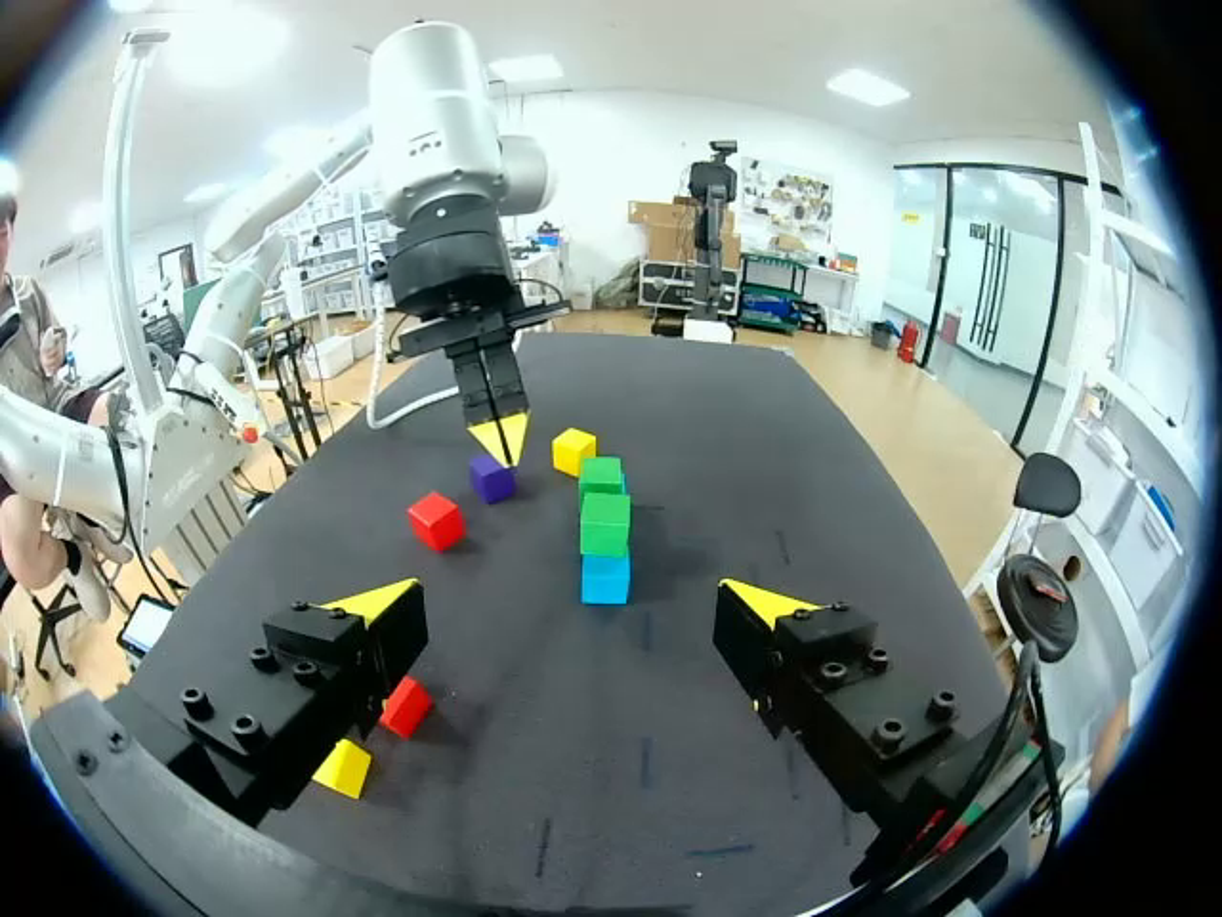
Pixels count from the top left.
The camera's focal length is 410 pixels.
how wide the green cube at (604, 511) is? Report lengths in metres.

approx. 0.03 m

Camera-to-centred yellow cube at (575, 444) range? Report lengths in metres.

approx. 0.37 m

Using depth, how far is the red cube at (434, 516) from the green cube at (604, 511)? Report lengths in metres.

approx. 0.13 m

